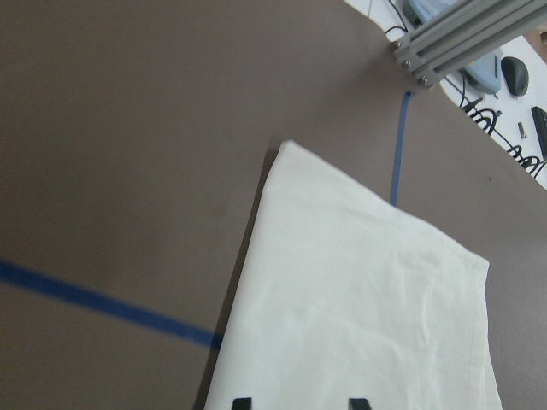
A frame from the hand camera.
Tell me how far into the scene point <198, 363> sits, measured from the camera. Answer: ~9.7 inches.
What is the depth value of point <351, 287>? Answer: ~13.3 inches.
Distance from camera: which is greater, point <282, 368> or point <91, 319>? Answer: Point <282, 368>.
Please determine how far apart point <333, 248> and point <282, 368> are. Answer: ~4.2 inches.
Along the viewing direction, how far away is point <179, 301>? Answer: ~9.8 inches.
